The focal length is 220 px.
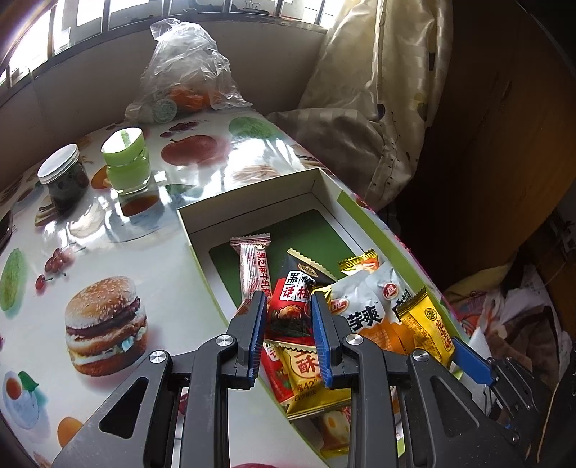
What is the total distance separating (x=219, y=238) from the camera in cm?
18.9

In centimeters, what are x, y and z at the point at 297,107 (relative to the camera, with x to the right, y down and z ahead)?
(3.1, -38.6, 55.5)

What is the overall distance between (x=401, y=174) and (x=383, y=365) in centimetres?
55.4

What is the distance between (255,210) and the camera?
8.32 inches

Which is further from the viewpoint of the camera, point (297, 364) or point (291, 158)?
point (291, 158)

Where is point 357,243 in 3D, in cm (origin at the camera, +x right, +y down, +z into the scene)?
(7.1, 0.1, 21.3)

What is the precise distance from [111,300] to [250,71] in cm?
56.7

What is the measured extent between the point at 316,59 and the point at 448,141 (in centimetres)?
50.8

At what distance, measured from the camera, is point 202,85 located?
27.5 cm

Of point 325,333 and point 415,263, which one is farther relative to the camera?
point 415,263

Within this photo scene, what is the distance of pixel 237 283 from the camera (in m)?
0.170

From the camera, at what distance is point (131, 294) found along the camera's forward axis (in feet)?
0.482

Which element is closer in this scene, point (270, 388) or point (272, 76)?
point (270, 388)

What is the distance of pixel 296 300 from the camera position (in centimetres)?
11.8

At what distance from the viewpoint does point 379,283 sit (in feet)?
0.502

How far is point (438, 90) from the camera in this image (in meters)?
0.358

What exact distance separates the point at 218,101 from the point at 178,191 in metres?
0.196

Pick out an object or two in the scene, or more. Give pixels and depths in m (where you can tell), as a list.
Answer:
- green jar (126, 162): 0.176 m
- pink-and-white bar (254, 266): 0.159 m
- dark jar (65, 176)
- red-and-black packet (290, 317): 0.113 m
- white packet (364, 306): 0.156 m
- plastic bag (187, 72): 0.256 m
